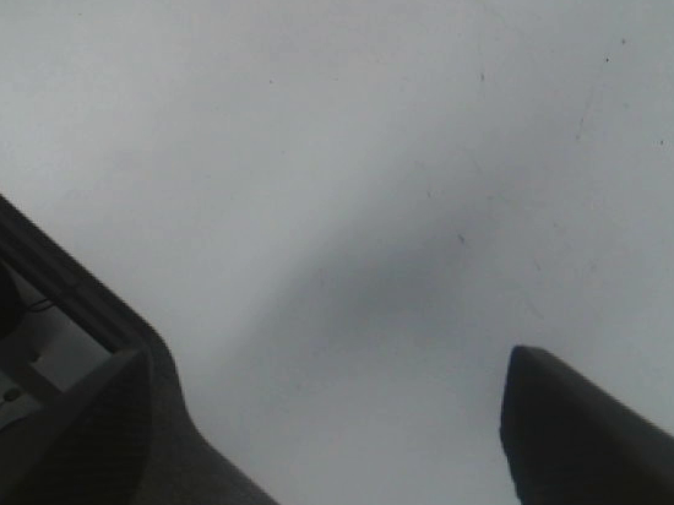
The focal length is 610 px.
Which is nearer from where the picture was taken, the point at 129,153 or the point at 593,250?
the point at 129,153

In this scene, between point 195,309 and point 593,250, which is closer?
point 195,309

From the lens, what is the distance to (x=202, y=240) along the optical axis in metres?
0.29

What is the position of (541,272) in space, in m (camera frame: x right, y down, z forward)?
(0.107, 0.010, 0.324)

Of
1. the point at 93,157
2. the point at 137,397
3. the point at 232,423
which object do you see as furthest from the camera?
the point at 232,423

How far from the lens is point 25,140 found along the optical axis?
27.7 centimetres

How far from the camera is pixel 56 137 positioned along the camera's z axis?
27.9 centimetres

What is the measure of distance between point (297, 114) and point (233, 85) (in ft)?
0.11

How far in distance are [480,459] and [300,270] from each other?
141mm

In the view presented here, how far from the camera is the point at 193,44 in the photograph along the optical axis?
0.28 meters

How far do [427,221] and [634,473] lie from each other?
0.778ft

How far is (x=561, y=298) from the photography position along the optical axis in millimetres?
328

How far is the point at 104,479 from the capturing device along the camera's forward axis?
9.7 cm

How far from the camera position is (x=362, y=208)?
0.30m

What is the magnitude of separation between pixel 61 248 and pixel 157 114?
77mm

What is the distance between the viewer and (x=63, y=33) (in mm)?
273

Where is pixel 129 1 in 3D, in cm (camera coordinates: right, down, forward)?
(-9.4, -11.4, 27.6)

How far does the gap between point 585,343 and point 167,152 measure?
9.36 inches

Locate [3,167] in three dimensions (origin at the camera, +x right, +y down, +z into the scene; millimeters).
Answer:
(-151, -39, 277)

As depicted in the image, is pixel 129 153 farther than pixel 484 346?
No

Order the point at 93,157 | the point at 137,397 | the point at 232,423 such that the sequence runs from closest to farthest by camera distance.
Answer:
the point at 137,397 < the point at 93,157 < the point at 232,423

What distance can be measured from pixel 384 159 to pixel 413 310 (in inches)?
3.10

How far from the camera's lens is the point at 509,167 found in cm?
31.4
